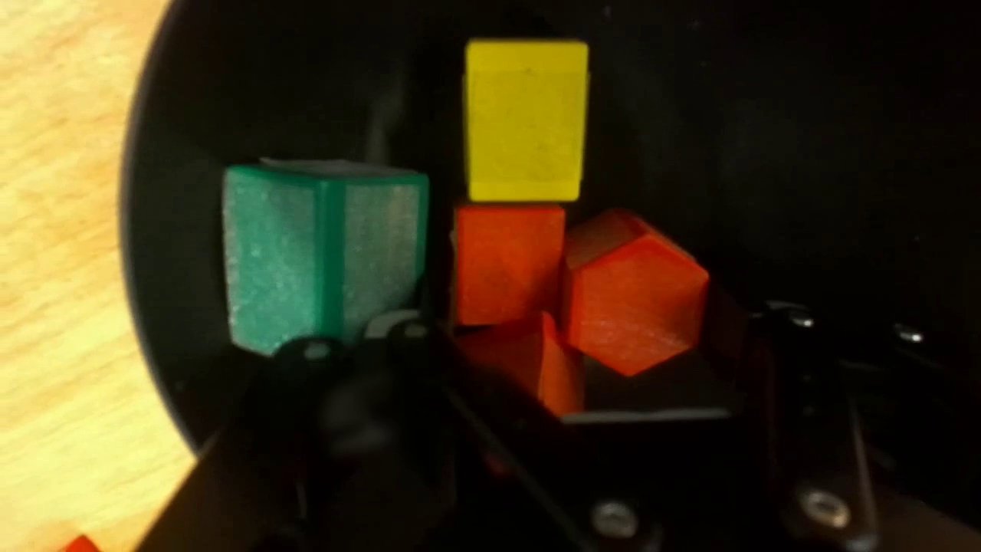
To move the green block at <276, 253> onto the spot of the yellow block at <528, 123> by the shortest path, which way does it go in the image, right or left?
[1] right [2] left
[1]
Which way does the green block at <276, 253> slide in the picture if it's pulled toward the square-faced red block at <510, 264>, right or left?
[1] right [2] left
[1]
